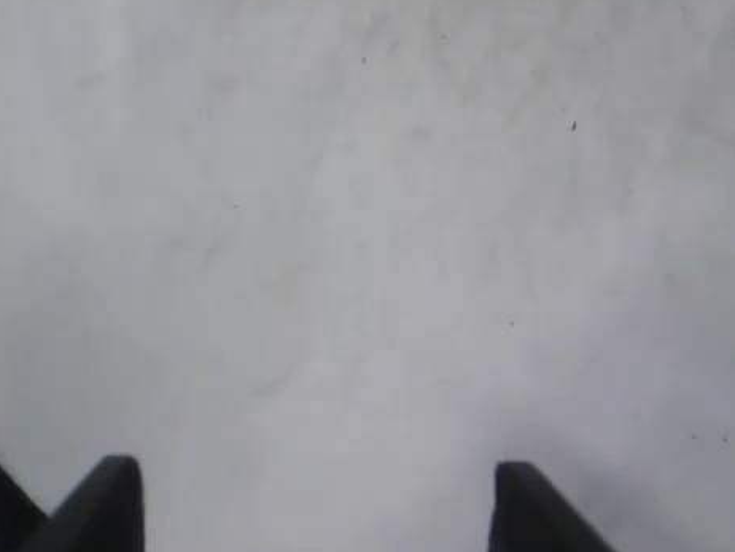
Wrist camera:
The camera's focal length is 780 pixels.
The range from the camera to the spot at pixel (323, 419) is 27.5 cm.
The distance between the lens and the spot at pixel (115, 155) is 30.7 cm.
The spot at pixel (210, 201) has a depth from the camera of 29.2 cm.
